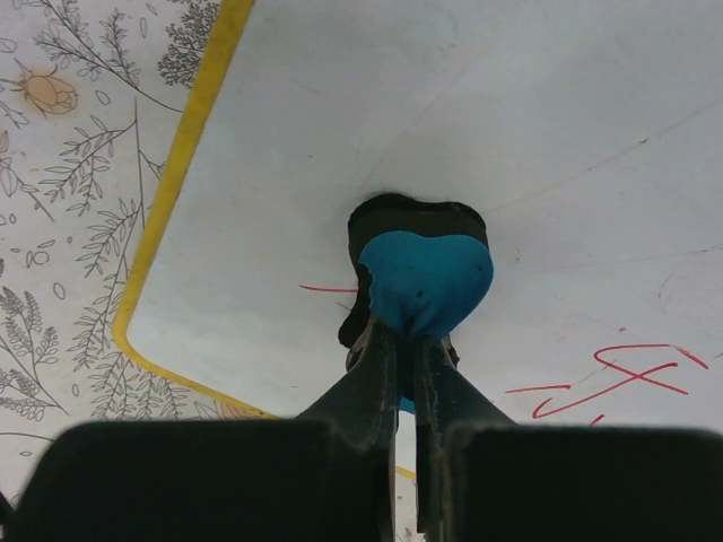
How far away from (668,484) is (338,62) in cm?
10.3

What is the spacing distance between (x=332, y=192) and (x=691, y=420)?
6.46 inches

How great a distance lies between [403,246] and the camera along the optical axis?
11.8cm

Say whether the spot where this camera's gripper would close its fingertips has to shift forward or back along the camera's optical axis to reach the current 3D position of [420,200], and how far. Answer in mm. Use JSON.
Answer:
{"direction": "back", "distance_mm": 18}

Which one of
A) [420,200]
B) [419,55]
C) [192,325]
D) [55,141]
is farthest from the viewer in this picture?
[55,141]

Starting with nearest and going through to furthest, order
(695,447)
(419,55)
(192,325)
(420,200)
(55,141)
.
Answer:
(695,447) < (419,55) < (420,200) < (192,325) < (55,141)

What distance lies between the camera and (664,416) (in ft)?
0.587

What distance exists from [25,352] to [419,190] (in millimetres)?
205

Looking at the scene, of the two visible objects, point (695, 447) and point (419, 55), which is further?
point (419, 55)

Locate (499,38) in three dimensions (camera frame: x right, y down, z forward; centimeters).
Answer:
(2.9, -4.8, 9.9)

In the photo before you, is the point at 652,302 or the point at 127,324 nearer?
the point at 652,302

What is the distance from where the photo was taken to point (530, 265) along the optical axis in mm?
139

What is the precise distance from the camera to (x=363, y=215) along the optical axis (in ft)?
0.425

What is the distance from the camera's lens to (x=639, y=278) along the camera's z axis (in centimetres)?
13.4

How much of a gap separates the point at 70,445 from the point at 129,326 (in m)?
0.191

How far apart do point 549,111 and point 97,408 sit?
240 millimetres

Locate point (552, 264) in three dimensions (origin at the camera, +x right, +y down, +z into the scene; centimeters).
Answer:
(5.5, -0.2, 13.7)

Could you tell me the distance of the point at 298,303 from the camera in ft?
0.578

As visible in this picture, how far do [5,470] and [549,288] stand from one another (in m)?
0.250

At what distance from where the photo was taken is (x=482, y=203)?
127 millimetres

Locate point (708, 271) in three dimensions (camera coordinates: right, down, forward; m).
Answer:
(0.097, 0.000, 0.126)

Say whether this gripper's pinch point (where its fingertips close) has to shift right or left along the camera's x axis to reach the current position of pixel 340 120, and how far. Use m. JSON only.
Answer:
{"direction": "left", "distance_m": 0.019}

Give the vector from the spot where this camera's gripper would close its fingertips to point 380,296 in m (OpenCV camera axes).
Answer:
(-0.010, -0.013, -0.024)

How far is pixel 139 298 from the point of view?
0.194m

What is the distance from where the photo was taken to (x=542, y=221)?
12.7cm

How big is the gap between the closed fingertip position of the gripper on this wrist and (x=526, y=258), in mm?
42

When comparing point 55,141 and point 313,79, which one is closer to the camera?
point 313,79
